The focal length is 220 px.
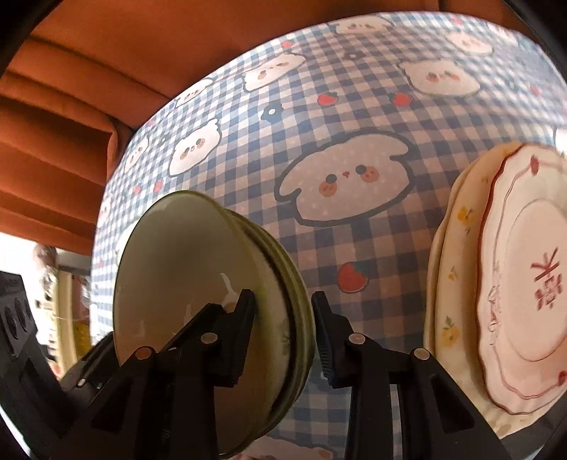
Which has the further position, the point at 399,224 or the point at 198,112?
the point at 198,112

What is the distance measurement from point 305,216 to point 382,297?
87mm

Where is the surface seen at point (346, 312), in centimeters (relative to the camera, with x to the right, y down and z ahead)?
(4.6, 5.0, 14.6)

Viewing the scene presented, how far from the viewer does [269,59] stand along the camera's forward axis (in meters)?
0.258

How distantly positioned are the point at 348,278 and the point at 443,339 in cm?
8.1

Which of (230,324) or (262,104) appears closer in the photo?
(230,324)

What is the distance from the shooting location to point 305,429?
5.23 inches

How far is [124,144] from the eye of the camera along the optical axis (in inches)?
16.08

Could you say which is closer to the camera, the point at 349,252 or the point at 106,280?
the point at 349,252

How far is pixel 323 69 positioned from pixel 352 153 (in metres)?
0.146

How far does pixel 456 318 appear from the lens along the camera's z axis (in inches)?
3.13

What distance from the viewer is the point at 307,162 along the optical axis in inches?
7.28

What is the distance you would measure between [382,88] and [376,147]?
84mm

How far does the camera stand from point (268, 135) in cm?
21.3

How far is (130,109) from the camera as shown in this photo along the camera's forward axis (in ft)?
1.102

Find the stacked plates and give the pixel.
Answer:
[496,283]

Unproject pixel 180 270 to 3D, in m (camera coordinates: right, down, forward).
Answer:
(-0.062, 0.017, 0.122)

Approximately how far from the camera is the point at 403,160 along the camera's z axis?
0.488 feet
